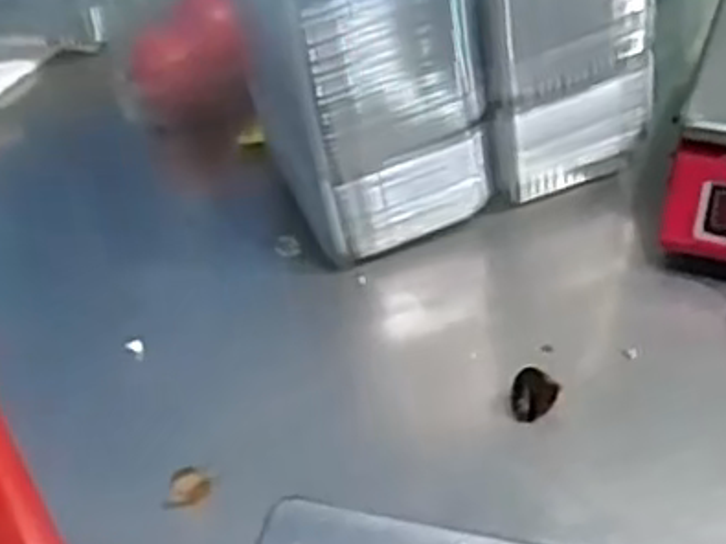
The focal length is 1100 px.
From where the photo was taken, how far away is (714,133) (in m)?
0.720

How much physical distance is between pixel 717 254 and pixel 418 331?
21.1 cm

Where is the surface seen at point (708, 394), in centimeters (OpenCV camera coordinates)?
(22.1, 7.8, 69.3)

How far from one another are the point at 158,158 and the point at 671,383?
0.475 m

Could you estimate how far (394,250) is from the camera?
0.820 meters

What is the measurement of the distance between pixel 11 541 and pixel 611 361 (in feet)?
1.251

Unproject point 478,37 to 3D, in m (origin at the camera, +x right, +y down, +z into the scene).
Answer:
(0.076, -0.152, 0.721)

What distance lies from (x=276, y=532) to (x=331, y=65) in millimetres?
306

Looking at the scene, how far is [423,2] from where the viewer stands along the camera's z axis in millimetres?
691

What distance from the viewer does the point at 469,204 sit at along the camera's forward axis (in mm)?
806

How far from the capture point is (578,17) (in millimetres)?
741

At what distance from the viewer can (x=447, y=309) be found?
0.777m

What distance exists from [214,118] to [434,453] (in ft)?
1.228

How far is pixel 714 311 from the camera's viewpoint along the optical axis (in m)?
0.741

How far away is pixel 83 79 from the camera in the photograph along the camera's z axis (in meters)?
1.027

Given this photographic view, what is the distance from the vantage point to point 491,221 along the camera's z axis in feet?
2.745

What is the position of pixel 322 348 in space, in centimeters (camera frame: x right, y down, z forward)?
(-2.7, 5.3, 76.7)
